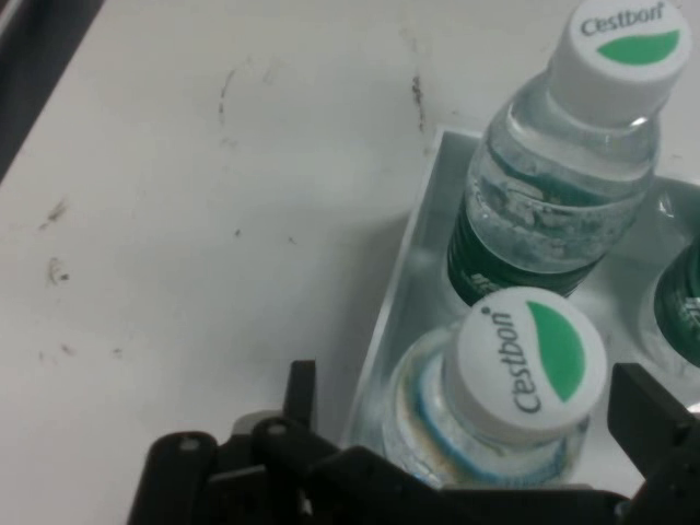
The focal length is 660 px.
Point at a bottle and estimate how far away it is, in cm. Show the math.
Pixel: (562, 166)
Edge pixels: (493, 118), (647, 190)
Span in the image = √((647 − 493)² + (190 − 118)²) = 170 px
Real span ≈ 5.4 cm
Distance from the camera = focal length × real span / span in the image = 660 × 5.4 / 170 = 21.0 cm
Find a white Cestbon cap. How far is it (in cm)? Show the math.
Pixel: (526, 371)
Edge pixels: (489, 436), (565, 300)
Span in the image = √((565 − 489)² + (436 − 300)²) = 156 px
Real span ≈ 3.4 cm
Distance from the camera = focal length × real span / span in the image = 660 × 3.4 / 156 = 14.4 cm
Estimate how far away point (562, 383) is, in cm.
13.6
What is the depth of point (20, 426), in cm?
33.1
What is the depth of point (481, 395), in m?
0.137
